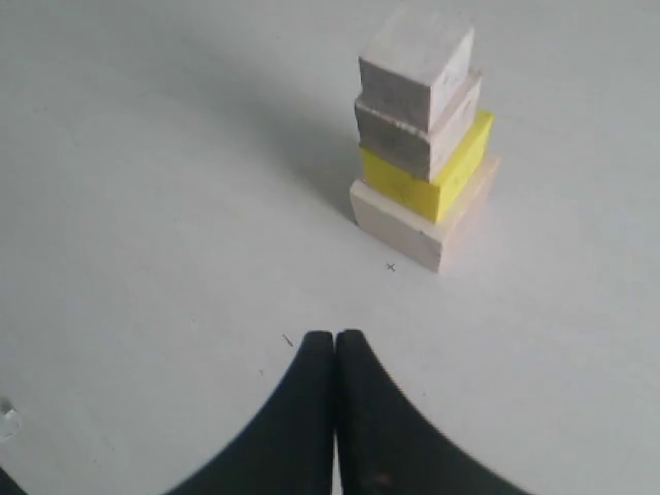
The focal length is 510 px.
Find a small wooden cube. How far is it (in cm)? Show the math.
Location: (416, 61)
Edges: (377, 34), (456, 88)
Size in the image = √((456 - 377)² + (88 - 34)²) = 96 px
Actual size ≈ 4.6 cm
Depth = focal length × actual size / size in the image = 510 × 4.6 / 96 = 24.4 cm
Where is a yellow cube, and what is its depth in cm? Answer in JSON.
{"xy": [431, 198], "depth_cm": 32.1}
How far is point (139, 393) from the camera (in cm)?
43.2
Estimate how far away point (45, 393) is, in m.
0.447
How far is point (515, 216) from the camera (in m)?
0.430
